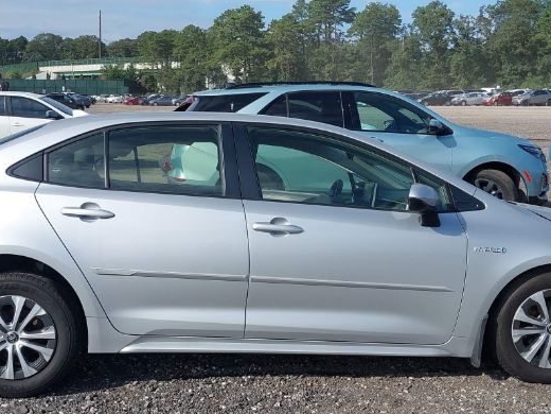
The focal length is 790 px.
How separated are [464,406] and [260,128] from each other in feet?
6.53

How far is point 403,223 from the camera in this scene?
451 cm

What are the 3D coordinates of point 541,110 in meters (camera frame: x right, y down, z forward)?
(18.84, -6.77, 56.11)

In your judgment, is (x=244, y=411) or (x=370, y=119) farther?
(x=370, y=119)

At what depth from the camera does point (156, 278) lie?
4.36 metres

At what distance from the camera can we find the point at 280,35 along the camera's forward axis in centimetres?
6991

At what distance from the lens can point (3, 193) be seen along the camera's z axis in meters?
4.41

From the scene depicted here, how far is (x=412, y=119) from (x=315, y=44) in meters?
72.6

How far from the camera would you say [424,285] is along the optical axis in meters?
4.48

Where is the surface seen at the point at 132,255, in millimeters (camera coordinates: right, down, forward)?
(-791, 268, 4342)

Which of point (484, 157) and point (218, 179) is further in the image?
point (484, 157)

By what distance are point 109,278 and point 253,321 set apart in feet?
2.77

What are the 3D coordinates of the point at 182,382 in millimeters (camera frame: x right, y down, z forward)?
(-558, 1055, 4688)

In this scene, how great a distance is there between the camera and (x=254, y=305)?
14.5 ft

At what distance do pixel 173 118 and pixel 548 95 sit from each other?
73.2 m

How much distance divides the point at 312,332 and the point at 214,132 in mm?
1311

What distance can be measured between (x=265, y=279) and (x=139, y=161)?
3.40ft

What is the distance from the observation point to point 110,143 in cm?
462

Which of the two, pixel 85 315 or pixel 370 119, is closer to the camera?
pixel 85 315

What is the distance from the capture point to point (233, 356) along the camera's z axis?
511 centimetres

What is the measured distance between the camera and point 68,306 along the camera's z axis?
4.37 meters
